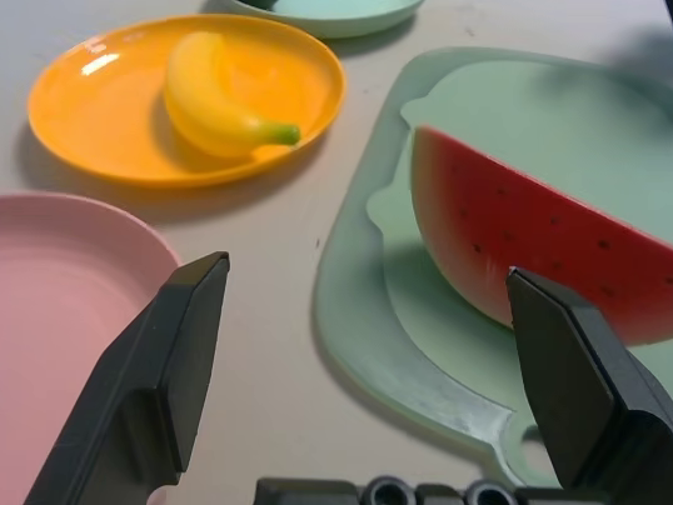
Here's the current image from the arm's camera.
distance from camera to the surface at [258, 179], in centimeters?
29.1cm.
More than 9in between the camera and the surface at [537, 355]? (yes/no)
No.
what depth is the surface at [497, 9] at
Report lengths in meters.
0.467m.
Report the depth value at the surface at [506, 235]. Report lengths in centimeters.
20.1cm.
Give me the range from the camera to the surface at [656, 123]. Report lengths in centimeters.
34.4cm.
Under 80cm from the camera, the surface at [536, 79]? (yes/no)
Yes.
